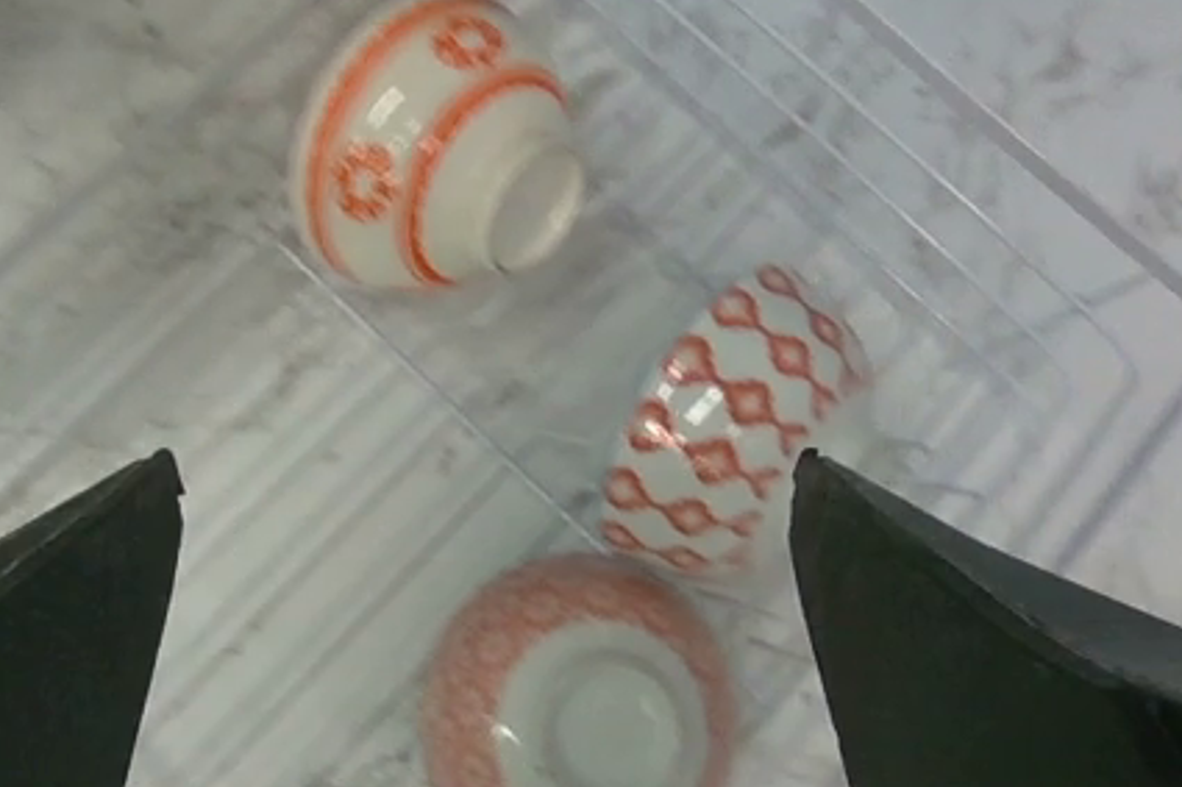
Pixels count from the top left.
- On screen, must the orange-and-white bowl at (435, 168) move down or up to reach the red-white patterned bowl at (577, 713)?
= down
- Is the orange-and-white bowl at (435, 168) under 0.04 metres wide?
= No
